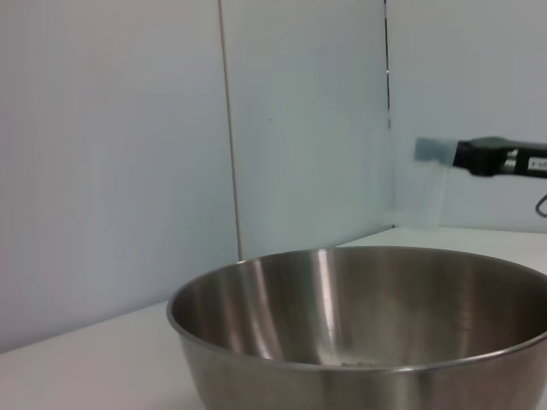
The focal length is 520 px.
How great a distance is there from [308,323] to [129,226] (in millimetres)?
283

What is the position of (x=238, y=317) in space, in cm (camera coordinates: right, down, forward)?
(-2.0, 7.4, 34.8)

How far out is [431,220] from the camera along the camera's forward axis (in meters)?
0.933

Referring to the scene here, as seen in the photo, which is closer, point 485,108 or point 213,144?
point 213,144

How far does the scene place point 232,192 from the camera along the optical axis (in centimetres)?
68.9

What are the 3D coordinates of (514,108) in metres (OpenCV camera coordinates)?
(0.380, -0.154, 0.812)

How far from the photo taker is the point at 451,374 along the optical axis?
0.622 feet

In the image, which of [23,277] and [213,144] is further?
[213,144]

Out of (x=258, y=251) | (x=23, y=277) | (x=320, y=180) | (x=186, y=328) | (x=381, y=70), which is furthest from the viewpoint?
(x=381, y=70)

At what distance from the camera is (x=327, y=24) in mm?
814

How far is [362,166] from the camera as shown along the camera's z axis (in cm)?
90.2

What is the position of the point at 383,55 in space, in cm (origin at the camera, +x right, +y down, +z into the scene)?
(20.5, -26.9, 93.0)

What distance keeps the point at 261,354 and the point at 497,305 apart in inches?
6.05

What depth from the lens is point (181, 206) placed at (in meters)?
0.632

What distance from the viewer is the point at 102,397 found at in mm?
384

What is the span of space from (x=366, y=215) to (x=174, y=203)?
1.338 feet

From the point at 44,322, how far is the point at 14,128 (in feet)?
0.630

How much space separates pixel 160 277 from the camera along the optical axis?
617 millimetres

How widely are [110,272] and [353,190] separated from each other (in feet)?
1.499

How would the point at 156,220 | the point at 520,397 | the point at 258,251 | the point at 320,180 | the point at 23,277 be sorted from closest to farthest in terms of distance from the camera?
the point at 520,397, the point at 23,277, the point at 156,220, the point at 258,251, the point at 320,180

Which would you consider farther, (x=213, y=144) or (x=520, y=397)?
(x=213, y=144)

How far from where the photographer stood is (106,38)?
0.554 meters

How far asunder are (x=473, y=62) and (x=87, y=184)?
0.630m
